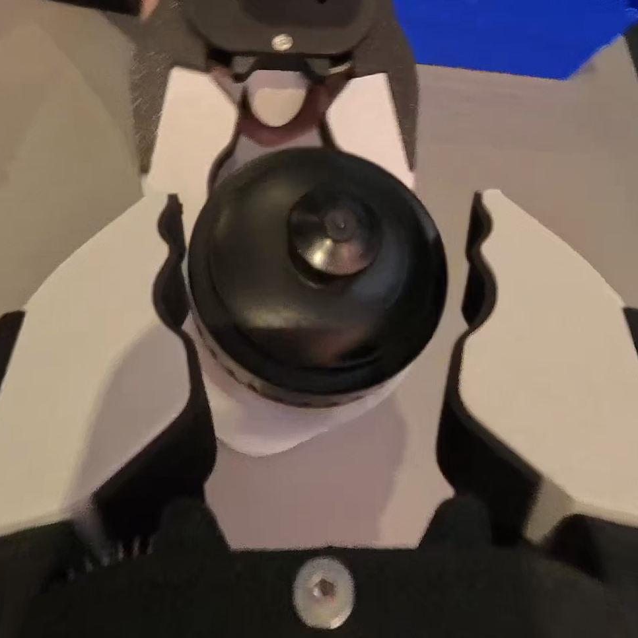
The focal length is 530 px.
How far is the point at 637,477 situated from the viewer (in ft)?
0.224

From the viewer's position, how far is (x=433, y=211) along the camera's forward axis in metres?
0.387

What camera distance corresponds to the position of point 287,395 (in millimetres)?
129

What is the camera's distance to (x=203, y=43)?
18.1 cm

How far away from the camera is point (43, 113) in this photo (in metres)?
0.348

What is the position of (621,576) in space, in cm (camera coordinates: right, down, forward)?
(3.1, 2.5, 6.1)

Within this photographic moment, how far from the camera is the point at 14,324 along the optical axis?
90mm

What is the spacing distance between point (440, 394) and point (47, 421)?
0.299m

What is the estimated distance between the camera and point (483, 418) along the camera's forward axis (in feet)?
0.244

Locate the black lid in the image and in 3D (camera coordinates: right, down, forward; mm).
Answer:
[315, 267], at (-1, -13, 116)

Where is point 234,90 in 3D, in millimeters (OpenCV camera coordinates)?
(-40, -109, 234)

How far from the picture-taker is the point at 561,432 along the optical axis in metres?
0.073

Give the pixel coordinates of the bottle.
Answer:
[260, 421]
